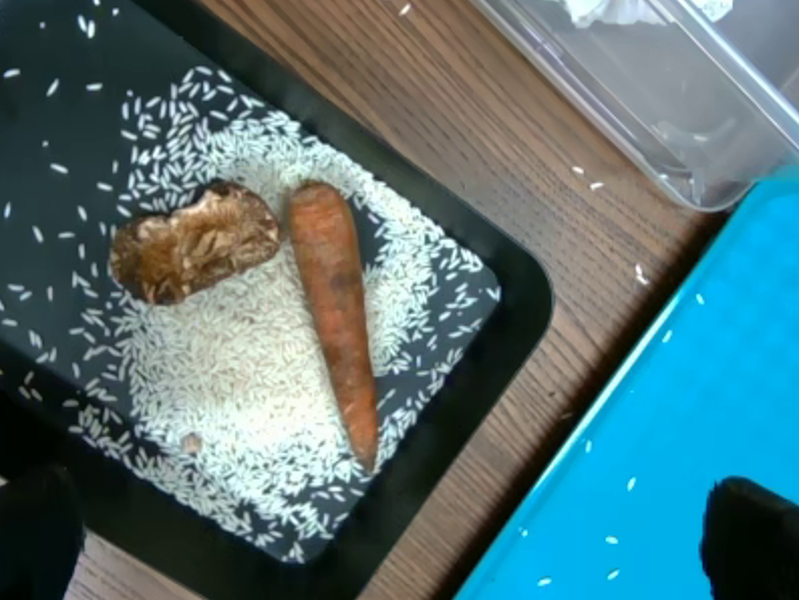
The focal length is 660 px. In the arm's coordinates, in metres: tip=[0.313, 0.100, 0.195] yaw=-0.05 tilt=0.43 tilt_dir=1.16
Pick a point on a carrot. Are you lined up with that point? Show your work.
Carrot: pixel (333, 311)
Spot straight below the gripper: (323, 330)
Error right in the picture ≈ 0.005 m
Error up in the picture ≈ 0.009 m
Picture right, in the arm's axes = (cos(yaw), sin(yaw)) = (cos(-0.05), sin(-0.05)) = (0.999, -0.050)
Picture up, in the arm's axes = (-sin(yaw), cos(yaw)) = (0.050, 0.999)
Move = error right × picture right + error up × picture up = 0.005 × (0.999, -0.050) + 0.009 × (0.050, 0.999) = (0.005, 0.009) m
Goal = tip + move = (0.313, 0.100) + (0.005, 0.009) = (0.318, 0.109) m
Length of the move = √(0.005² + 0.009²) = 0.010 m
Lined up (within 0.02 m)? 0.010 < 0.02, so yes
